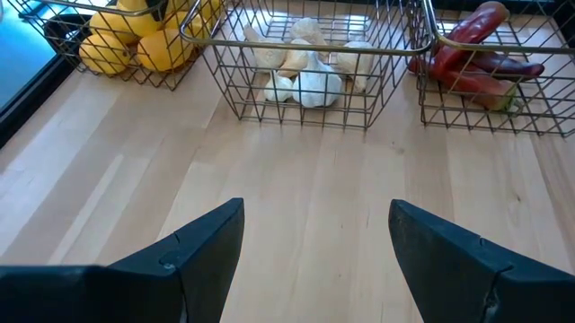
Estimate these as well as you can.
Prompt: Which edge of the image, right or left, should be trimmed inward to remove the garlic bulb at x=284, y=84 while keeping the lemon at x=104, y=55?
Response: Right.

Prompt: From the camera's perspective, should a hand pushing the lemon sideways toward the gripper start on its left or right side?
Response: Left.

